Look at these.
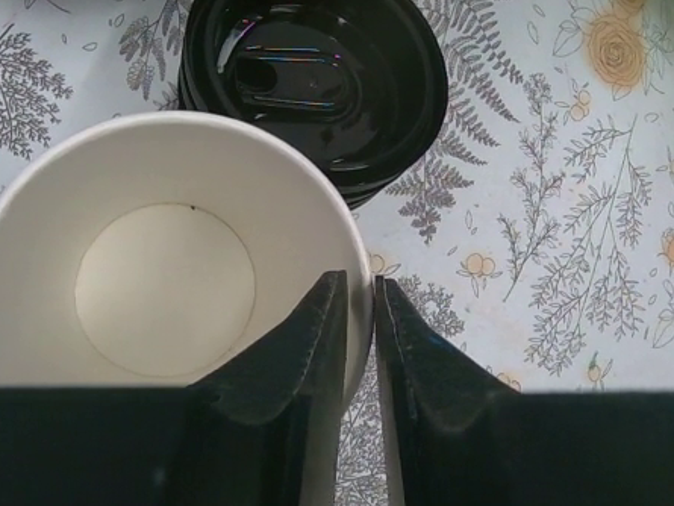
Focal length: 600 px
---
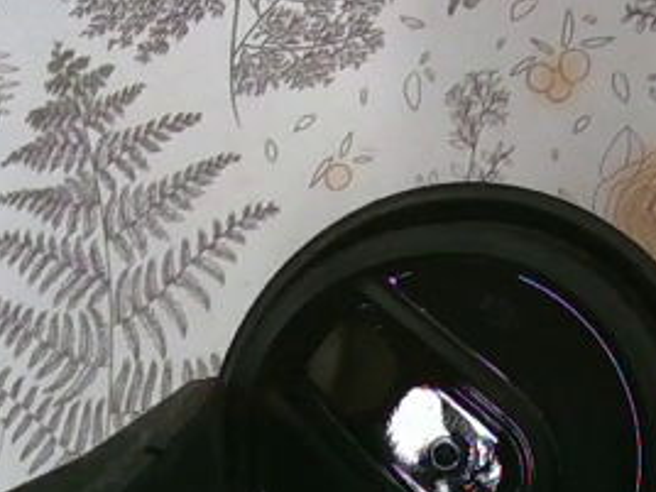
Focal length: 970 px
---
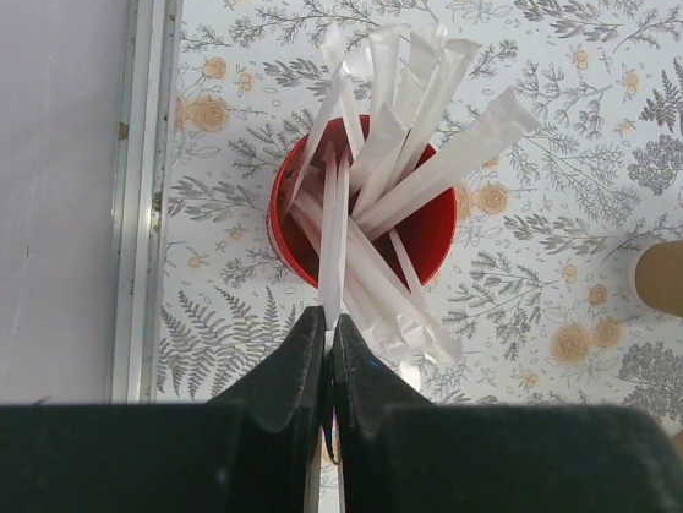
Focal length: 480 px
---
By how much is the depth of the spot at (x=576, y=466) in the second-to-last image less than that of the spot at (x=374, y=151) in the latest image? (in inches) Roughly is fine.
5
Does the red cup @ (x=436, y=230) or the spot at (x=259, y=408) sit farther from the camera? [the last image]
red cup @ (x=436, y=230)
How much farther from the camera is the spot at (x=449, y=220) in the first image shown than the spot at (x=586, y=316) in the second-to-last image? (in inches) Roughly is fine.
6
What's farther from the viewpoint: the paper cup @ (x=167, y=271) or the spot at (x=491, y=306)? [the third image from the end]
spot at (x=491, y=306)
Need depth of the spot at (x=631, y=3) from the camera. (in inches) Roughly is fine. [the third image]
18
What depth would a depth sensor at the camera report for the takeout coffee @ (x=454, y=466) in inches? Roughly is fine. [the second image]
6
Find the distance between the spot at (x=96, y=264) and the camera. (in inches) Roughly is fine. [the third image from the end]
7
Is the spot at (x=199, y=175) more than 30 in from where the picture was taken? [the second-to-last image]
No.
